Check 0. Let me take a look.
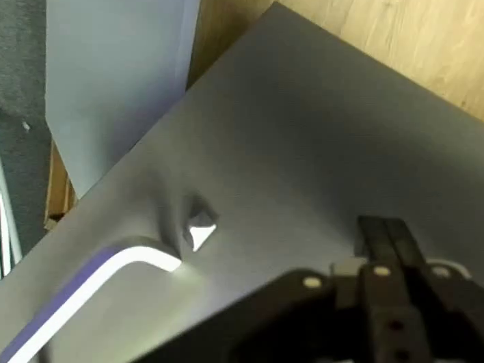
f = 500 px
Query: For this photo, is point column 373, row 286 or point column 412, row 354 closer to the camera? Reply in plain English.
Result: The nearer one is point column 412, row 354.
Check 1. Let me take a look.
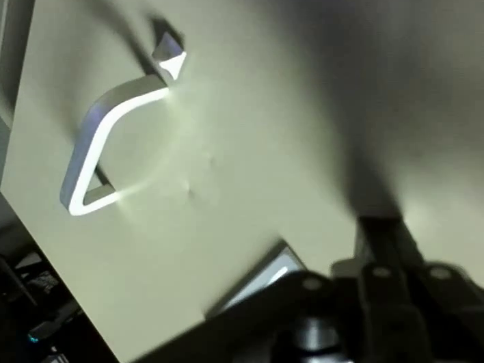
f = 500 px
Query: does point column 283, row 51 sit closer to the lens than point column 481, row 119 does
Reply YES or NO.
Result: NO
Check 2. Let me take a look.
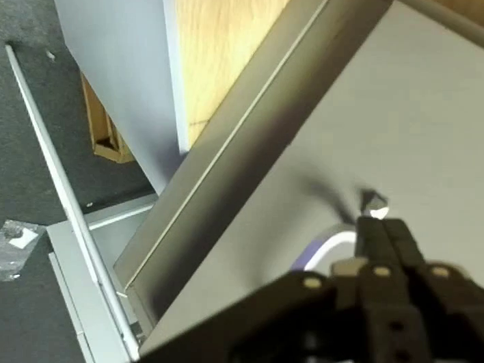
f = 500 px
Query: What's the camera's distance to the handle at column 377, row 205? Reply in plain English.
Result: 30.9 cm from the camera.
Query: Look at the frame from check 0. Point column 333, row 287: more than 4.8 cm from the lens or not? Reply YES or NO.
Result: YES
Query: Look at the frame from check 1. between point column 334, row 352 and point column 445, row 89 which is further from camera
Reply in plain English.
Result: Point column 445, row 89 is further away.
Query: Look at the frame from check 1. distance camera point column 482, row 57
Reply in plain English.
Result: Approximately 13.5 cm.
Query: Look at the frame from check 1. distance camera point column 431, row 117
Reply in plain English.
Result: 15.0 cm, roughly.
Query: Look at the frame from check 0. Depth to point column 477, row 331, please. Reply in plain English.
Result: The camera is 9.1 cm from point column 477, row 331.
